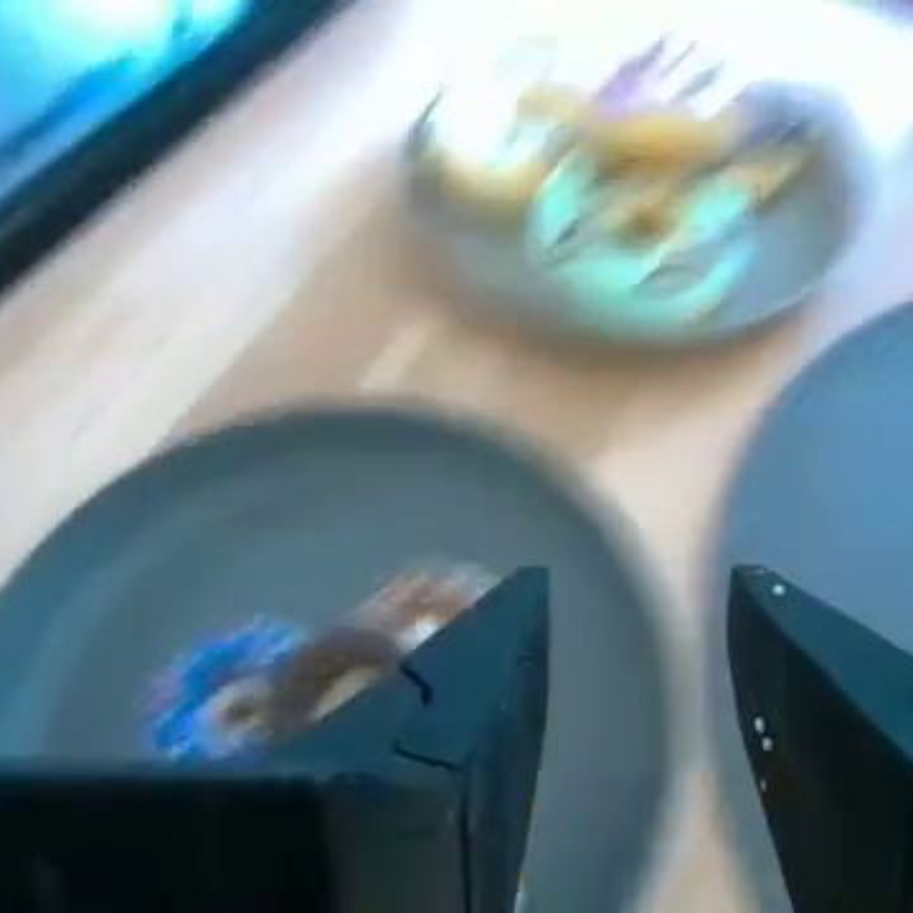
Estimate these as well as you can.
Prompt: Please estimate how far the grey plate at (267, 521) lies ahead of the gripper tips along its pointing axis. Answer in a sentence.
Response: The remaining forward travel before the fingers are even with the grey plate at (267, 521) is 139 mm.

Prompt: Is the grey plate at (267, 521) to the gripper's left or to its right? Answer in a sentence.
Response: Horizontally, the grey plate at (267, 521) is offset from the gripper to the left.

